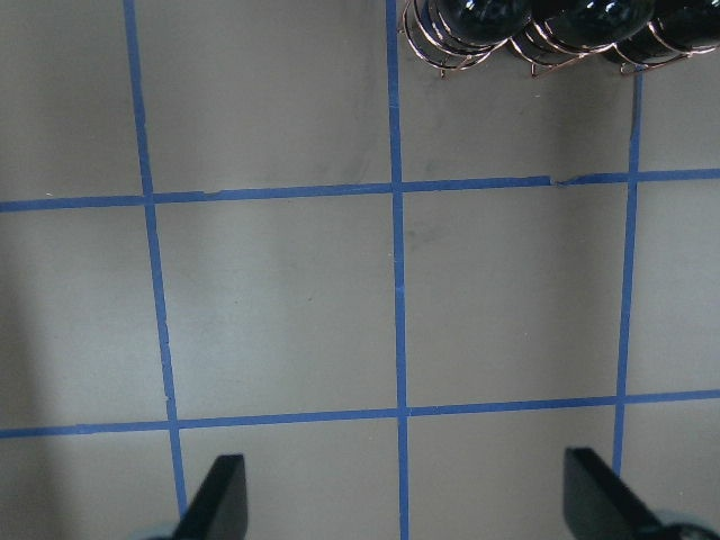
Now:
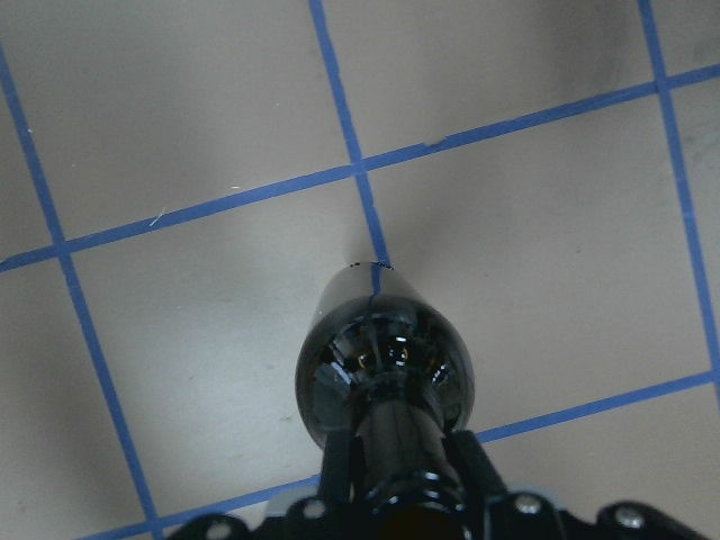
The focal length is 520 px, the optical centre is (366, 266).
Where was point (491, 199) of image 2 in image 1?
[249, 245]
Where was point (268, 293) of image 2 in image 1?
[62, 279]
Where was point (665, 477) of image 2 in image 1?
[351, 479]
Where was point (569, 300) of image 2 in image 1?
[298, 334]
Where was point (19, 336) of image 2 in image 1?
out of view
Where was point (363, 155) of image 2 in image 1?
[154, 191]
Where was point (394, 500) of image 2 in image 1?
out of view
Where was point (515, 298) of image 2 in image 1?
[256, 324]
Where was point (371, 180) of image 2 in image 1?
[157, 211]
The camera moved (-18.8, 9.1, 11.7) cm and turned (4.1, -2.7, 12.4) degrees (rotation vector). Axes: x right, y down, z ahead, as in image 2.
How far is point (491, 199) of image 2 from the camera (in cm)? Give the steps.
Match in image 1: (249, 245)
Lens distortion: small
Without the rotation = (249, 245) rotated by (-4.1, 2.7, -12.4) degrees = (276, 305)
Disparity in x = 276 - 491 = -215 px
Pixels from centre = 276 - 366 = -90 px
Depth = (focal length × move right - pixels from centre × move ahead) / disparity = (520 × (-18.8) - (-90) × 11.7) / (-215) = (-9776 - (-1053)) / (-215) = -8723 / (-215) = 40.6 cm
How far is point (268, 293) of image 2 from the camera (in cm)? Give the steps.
Match in image 1: (62, 279)
Lens distortion: small
Without the rotation = (62, 279) rotated by (-4.1, 2.7, -12.4) degrees = (105, 377)
Disparity in x = 105 - 268 = -163 px
Pixels from centre = 105 - 366 = -261 px
Depth = (focal length × move right - pixels from centre × move ahead) / disparity = (520 × (-18.8) - (-261) × 11.7) / (-163) = (-9776 - (-3053.7)) / (-163) = -6722.3 / (-163) = 41.2 cm
